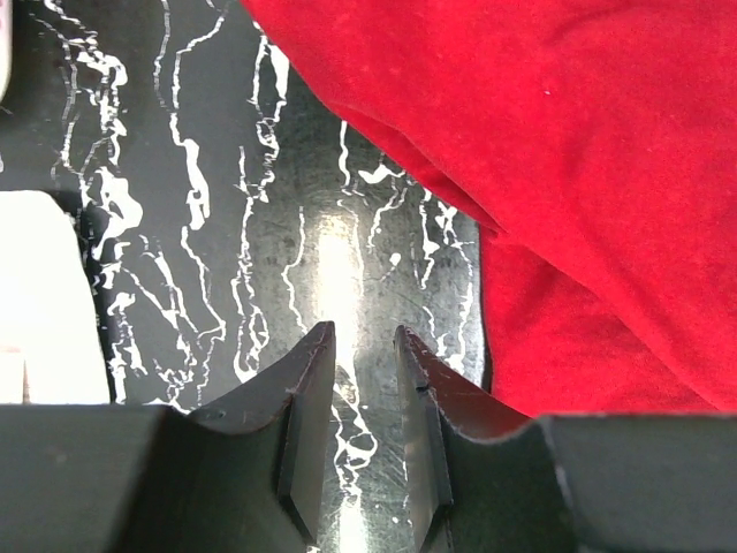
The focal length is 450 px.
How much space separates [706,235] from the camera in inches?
8.17

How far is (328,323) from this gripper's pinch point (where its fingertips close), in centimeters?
1.4

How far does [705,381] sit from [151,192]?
317 mm

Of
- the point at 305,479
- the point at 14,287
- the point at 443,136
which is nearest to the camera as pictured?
the point at 305,479

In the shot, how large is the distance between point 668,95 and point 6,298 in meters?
0.402

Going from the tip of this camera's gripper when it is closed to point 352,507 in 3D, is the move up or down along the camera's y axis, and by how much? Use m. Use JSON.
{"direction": "down", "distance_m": 0.132}

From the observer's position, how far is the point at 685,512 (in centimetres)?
3.0

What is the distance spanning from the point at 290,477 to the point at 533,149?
0.184 metres

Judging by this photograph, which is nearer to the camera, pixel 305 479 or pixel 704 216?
pixel 305 479

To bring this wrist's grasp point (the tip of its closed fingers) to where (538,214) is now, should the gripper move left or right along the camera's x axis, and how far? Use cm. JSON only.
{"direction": "right", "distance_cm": 7.9}

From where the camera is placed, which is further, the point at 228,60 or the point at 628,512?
the point at 228,60

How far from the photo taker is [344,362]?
0.276 m

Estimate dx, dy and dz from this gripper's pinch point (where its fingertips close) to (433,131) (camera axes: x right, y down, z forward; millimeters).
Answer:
(31, -87, 55)

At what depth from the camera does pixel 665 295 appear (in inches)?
8.32

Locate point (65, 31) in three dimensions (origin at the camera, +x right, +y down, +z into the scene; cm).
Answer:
(-17.7, -14.4, 25.8)

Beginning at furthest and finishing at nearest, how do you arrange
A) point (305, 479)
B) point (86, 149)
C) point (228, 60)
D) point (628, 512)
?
point (86, 149) > point (228, 60) > point (305, 479) > point (628, 512)

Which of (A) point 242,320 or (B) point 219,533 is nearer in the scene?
(B) point 219,533

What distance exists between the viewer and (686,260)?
210 millimetres

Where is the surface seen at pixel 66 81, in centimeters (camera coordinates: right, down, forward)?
(-18.1, -11.9, 26.4)

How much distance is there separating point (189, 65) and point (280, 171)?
78 millimetres

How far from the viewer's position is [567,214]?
0.205m

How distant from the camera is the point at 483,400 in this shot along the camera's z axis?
87 millimetres

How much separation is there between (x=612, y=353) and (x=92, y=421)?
0.805ft

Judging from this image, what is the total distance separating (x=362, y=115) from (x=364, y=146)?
0.028 metres

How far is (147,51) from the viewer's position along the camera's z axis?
9.96 inches

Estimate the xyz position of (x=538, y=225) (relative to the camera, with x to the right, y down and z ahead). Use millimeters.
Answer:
(77, -25, 205)

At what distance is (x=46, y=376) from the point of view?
307 millimetres
